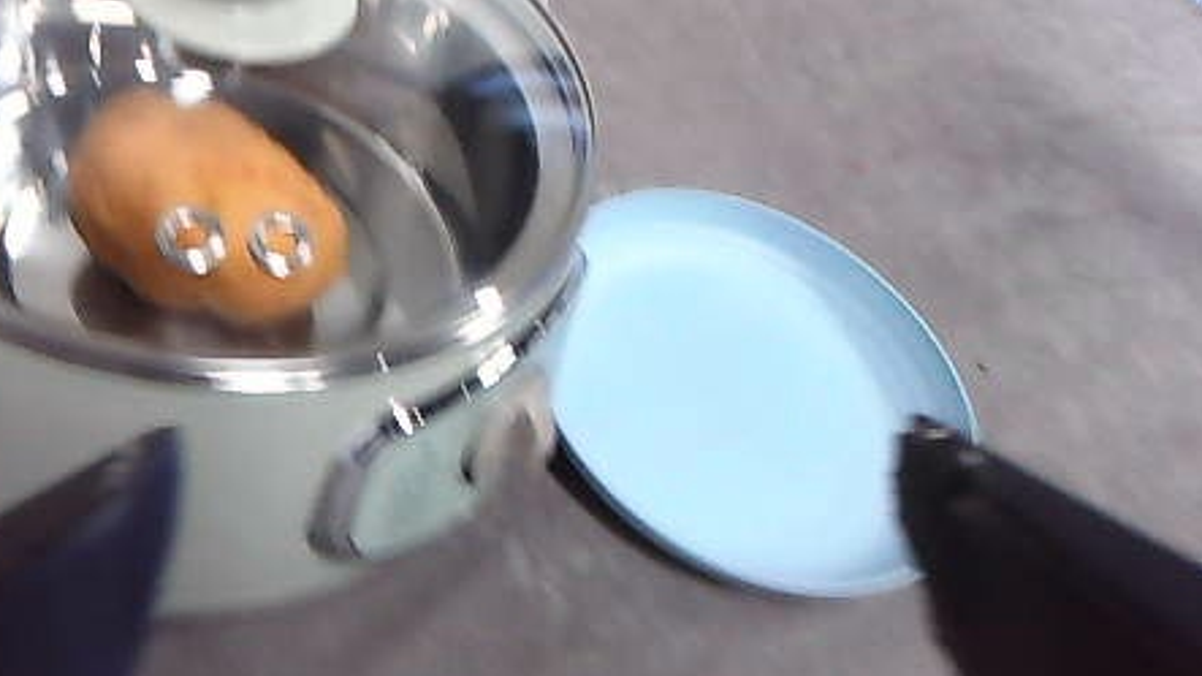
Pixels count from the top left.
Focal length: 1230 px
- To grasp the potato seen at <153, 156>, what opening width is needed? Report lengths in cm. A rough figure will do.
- 7 cm
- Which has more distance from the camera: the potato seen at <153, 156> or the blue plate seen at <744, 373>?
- the blue plate
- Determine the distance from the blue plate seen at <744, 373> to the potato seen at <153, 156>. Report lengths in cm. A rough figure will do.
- 27 cm
